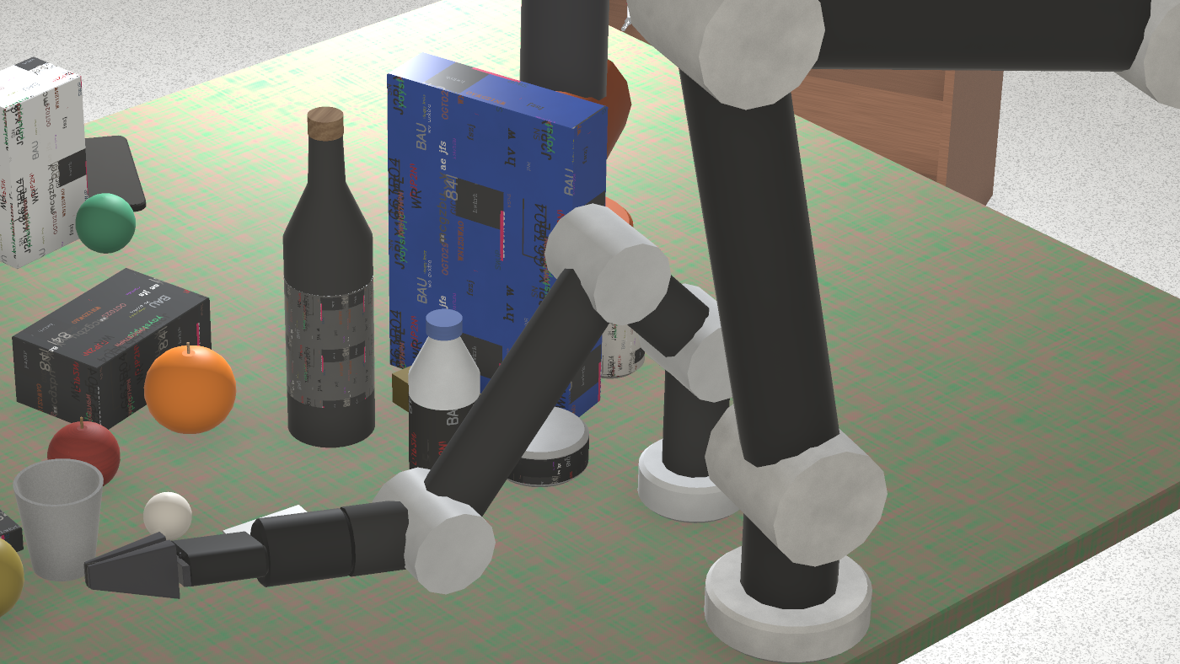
| measured depth of the bottle at pixel (329,299) | 2.89 m |
| measured depth of the cup at pixel (60,516) | 2.74 m |
| the box at pixel (105,347) depth (from camera) | 2.97 m |
| foreground pick, the surface at (474,14) vs the surface at (93,461) | The surface at (93,461) |
| depth to the surface at (380,524) | 2.66 m |
| Distance (the cup at pixel (60,516), the surface at (93,461)) | 0.13 m |
| the surface at (99,366) depth estimate | 2.94 m |
